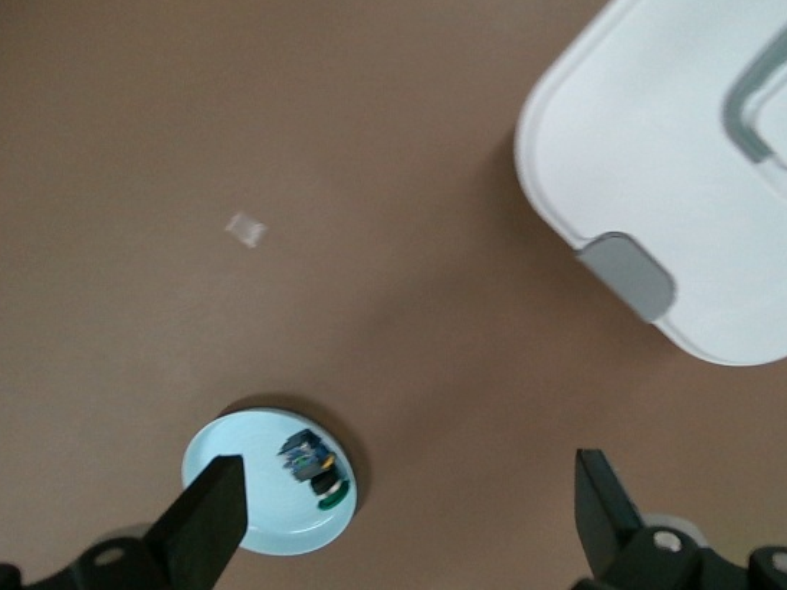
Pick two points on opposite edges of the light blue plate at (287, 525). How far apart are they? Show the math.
Real size ~ 17.8 cm
Opposite edges: (220, 418), (330, 540)
Apparent size = sqrt((330 - 220)**2 + (540 - 418)**2) = 164 px
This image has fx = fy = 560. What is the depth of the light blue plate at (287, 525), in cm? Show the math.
Distance from the camera = focal length * real size / apparent size = 560 * 17.8 / 164 = 60.8 cm
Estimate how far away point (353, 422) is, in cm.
56.9
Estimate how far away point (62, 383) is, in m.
0.583
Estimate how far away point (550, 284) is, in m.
0.507
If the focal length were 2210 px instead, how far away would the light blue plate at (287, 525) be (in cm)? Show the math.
Distance from the camera = focal length * real size / apparent size = 2210 * 17.8 / 164 = 239.9 cm
